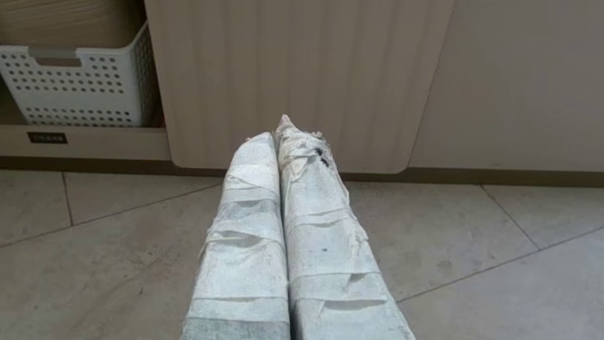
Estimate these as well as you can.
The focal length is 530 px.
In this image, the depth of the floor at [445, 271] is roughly 86cm.
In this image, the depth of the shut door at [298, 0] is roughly 69cm.
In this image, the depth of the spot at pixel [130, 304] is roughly 78cm.
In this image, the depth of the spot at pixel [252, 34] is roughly 73cm.
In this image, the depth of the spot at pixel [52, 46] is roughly 79cm.
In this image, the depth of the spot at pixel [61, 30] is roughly 77cm.
